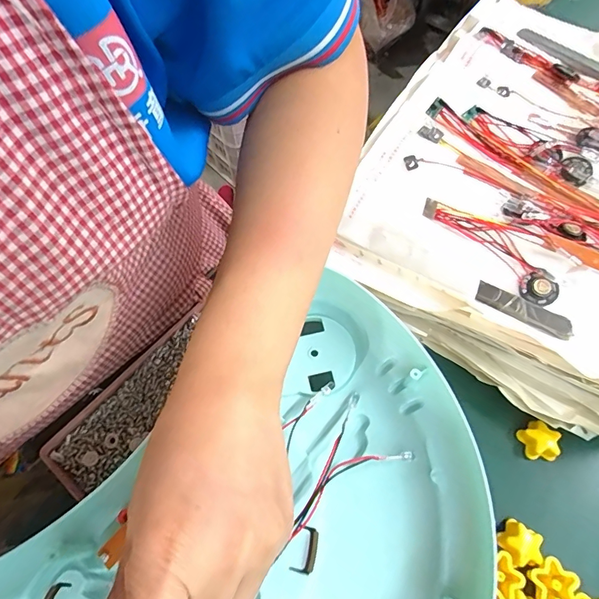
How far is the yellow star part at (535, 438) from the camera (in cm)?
28.8
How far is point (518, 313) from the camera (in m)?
0.31
